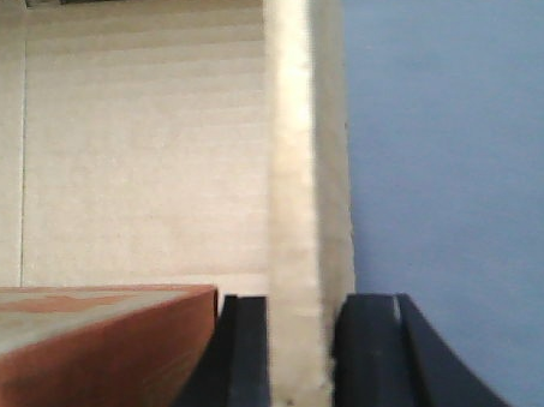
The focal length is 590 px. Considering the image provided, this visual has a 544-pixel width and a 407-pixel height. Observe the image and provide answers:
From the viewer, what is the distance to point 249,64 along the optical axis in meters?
0.290

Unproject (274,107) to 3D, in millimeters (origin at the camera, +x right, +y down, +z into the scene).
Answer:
(0, -14, 84)

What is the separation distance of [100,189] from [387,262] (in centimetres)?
27.3

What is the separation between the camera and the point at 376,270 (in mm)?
478

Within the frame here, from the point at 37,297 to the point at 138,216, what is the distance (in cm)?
6.0

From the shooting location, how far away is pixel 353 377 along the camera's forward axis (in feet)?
0.280

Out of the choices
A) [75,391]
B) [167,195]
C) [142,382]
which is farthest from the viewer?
[167,195]

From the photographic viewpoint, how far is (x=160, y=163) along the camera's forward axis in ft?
0.939

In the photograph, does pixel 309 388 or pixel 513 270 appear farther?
pixel 513 270

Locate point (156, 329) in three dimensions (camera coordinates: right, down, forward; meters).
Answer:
(-0.033, 0.036, 0.177)

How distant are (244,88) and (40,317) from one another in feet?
0.530

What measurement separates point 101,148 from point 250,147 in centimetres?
7.0

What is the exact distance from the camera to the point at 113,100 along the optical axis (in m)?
0.293

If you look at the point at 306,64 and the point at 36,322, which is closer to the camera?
the point at 306,64

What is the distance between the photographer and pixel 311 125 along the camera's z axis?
0.083 metres

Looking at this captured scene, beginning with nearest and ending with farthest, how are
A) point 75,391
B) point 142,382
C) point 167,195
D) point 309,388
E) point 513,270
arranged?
point 309,388
point 75,391
point 142,382
point 167,195
point 513,270

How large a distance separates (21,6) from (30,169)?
0.284 feet

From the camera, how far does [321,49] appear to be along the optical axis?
93 millimetres

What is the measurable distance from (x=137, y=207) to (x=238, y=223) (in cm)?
4.7

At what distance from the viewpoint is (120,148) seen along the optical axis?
11.34 inches

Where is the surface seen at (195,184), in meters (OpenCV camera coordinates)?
(-0.036, -0.009, 0.287)

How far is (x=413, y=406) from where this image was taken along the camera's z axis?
8.0cm
